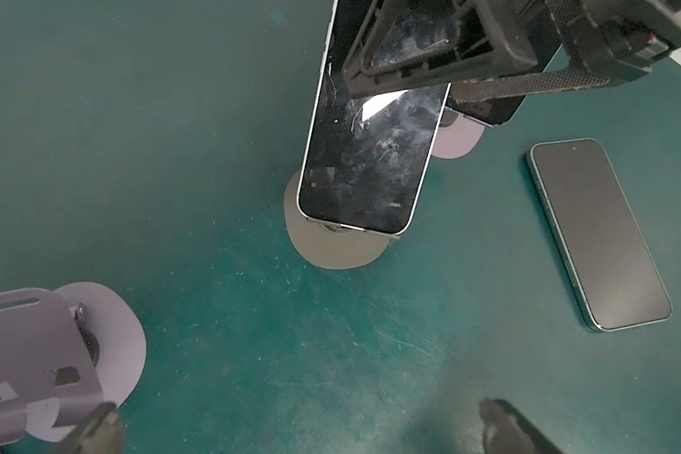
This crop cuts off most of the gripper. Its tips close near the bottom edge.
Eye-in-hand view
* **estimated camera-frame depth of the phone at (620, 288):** 31.7 cm
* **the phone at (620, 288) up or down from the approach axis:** down
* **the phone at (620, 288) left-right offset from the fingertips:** right by 24.6 cm
